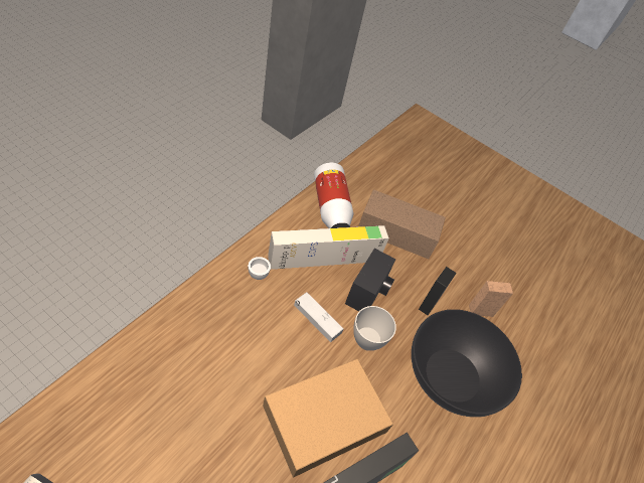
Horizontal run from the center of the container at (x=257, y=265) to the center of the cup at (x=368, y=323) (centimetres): 17.3
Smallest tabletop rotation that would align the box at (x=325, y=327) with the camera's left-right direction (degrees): 46
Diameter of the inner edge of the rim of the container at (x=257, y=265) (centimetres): 2.4
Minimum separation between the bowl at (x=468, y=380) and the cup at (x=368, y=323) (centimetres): 2.3
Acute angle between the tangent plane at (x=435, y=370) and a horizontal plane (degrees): 0
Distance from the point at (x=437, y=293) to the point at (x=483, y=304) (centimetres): 7.7
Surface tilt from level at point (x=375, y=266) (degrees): 0
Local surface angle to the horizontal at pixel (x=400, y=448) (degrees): 0
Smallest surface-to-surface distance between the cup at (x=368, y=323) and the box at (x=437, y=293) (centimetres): 6.5
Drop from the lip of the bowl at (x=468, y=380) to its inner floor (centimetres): 4.8
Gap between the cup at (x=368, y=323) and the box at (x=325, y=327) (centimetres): 1.3
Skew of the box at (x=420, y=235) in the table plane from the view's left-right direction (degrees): 20
